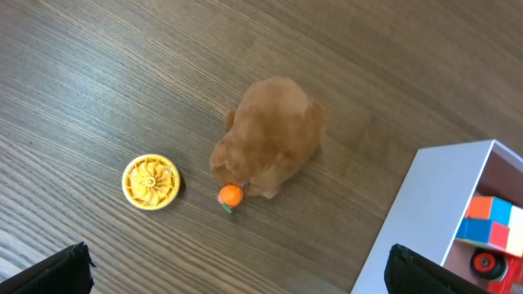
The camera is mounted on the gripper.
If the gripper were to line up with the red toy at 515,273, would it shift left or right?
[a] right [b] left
a

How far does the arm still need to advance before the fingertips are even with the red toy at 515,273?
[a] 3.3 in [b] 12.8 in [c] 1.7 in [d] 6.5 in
d

